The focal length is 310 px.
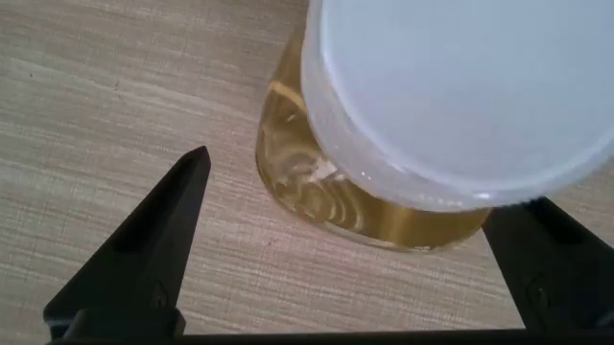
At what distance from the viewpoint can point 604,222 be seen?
20.4 cm

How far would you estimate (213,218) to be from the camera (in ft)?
0.653

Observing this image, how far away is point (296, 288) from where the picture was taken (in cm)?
19.5

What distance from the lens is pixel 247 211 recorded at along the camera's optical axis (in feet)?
0.656

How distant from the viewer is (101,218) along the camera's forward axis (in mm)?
200

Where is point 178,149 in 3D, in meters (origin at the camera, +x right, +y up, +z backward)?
(-0.083, 0.014, -0.204)

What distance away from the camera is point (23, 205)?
202 millimetres

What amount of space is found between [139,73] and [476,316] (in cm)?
27.1

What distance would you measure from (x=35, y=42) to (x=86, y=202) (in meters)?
0.120

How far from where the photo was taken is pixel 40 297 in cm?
19.5

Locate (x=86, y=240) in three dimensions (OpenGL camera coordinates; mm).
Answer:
(-140, -44, -198)

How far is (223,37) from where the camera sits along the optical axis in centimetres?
21.3

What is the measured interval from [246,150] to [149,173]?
0.212ft

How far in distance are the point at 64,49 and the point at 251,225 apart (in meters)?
0.178

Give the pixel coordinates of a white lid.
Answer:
[460,96]
